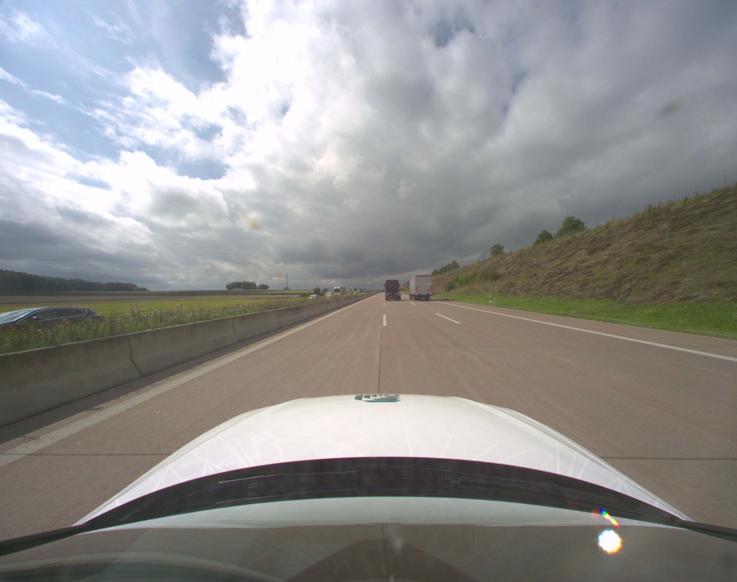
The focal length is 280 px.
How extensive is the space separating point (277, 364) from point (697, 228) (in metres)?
28.6

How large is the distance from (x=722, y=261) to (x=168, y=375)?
24682 mm

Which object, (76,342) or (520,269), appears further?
(520,269)

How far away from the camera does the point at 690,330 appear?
941 cm

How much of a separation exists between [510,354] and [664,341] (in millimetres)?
5264

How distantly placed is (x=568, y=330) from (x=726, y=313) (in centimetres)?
794

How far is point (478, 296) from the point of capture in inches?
1680

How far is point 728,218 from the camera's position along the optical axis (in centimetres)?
1790

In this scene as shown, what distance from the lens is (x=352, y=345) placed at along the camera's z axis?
7779mm

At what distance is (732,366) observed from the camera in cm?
523

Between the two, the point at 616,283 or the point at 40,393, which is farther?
the point at 616,283

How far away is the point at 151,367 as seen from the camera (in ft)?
17.7

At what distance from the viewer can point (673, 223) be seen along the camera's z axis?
22.2m

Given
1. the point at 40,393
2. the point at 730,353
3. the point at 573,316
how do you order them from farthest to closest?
the point at 573,316, the point at 730,353, the point at 40,393

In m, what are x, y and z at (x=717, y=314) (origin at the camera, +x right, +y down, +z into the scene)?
(14.60, 1.04, 11.71)

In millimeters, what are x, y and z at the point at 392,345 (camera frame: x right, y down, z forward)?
(526, 1553, 7669)

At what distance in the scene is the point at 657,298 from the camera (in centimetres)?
1547

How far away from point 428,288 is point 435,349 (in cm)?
3443

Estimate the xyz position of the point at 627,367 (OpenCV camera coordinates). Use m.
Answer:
(4.89, 1.48, 5.32)

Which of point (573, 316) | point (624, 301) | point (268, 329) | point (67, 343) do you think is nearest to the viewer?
point (67, 343)

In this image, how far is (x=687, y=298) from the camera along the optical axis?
45.9ft

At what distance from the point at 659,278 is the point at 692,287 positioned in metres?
2.87

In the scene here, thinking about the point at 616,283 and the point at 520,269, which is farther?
the point at 520,269
